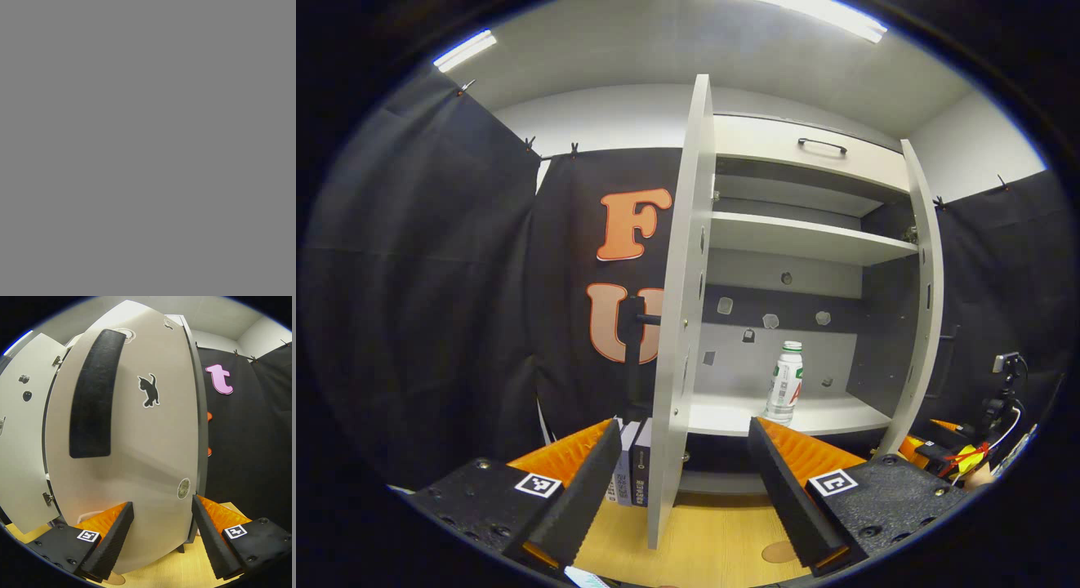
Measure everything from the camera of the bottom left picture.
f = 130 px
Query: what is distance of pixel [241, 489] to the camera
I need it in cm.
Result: 64.3 cm
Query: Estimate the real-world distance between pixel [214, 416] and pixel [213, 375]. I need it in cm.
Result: 33.5 cm
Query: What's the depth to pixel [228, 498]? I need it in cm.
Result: 66.4 cm
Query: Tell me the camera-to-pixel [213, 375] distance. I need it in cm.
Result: 67.3 cm
